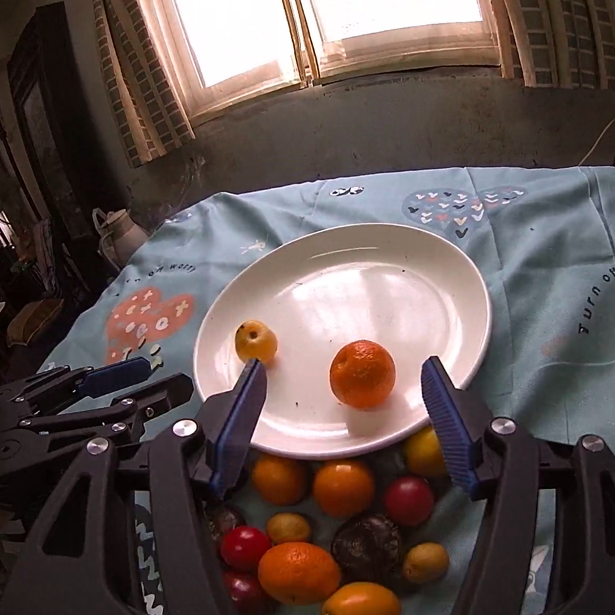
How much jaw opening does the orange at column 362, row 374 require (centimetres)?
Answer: 4.5 centimetres
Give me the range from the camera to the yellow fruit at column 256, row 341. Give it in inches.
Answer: 10.2 inches
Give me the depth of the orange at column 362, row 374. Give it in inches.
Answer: 8.0 inches
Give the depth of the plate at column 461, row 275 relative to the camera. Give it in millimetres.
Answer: 272 millimetres
